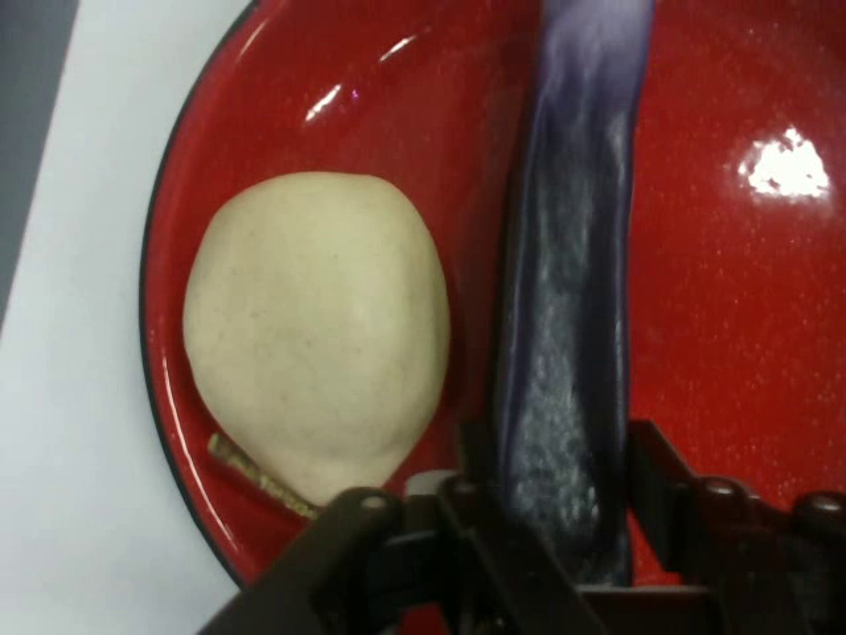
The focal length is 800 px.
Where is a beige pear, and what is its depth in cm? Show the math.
Location: (319, 372)
Opposite edges: (191, 371), (449, 311)
Apparent size = √((449 - 191)² + (371 - 311)²) = 265 px
True size ≈ 7.0 cm
Distance = focal length × true size / apparent size = 800 × 7.0 / 265 = 21.1 cm
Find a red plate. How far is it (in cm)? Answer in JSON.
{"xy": [740, 332], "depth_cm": 23.5}
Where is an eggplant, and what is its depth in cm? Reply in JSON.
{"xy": [569, 293], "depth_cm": 17.9}
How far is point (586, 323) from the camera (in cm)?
17.8
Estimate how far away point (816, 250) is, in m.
0.23
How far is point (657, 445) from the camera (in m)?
0.17
